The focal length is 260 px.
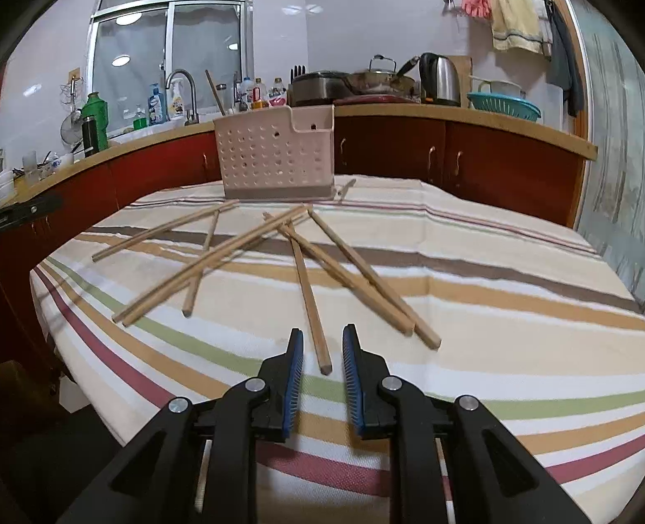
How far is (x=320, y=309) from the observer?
16.4 cm

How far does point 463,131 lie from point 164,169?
0.95m

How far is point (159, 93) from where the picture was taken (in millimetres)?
961

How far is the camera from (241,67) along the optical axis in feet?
4.27

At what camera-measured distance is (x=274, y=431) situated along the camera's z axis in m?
0.06

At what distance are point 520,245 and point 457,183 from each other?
1.393 feet

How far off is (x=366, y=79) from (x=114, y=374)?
1.15m

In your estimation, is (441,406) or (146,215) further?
(146,215)

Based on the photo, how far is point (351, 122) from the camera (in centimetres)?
78.1

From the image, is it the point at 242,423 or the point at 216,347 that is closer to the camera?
the point at 242,423

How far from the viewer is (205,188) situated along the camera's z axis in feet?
1.70

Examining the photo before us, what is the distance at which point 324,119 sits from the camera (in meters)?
0.35

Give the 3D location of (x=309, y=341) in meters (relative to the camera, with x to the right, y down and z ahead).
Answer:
(-0.008, 0.046, 0.141)

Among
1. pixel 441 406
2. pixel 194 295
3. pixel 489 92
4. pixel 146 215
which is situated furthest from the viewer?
pixel 489 92

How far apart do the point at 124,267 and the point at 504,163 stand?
75.7 centimetres

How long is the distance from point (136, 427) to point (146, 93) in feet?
5.39

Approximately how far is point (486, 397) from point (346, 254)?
16.1cm

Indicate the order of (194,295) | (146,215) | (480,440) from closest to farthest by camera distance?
(480,440)
(194,295)
(146,215)

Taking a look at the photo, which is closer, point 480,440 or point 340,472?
point 480,440

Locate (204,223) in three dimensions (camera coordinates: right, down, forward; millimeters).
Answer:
(-161, -53, 319)

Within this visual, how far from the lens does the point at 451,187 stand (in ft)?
2.01

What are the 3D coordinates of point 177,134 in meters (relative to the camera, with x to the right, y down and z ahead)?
(-0.513, -0.462, 0.717)

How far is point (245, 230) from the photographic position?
0.937 feet
